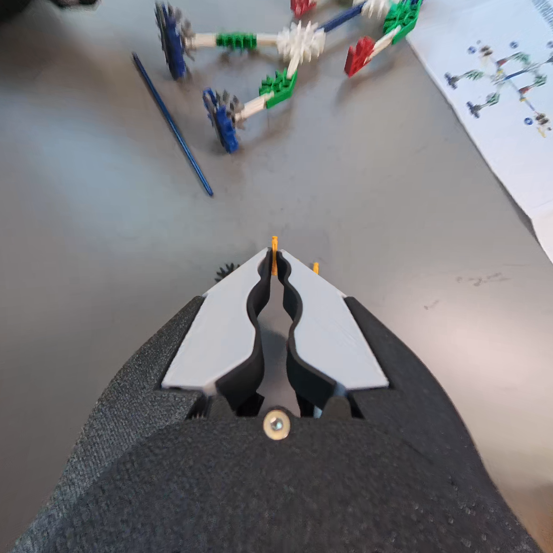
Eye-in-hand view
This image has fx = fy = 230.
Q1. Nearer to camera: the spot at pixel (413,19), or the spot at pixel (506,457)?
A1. the spot at pixel (506,457)

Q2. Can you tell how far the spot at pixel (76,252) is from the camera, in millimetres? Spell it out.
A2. one hundred sixty-four millimetres

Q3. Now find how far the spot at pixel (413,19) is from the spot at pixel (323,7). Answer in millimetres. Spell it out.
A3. seventy-eight millimetres

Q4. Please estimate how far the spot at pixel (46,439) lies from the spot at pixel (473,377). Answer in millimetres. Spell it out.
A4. two hundred seventy-five millimetres

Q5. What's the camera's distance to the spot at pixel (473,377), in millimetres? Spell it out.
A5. one hundred fifty-four millimetres

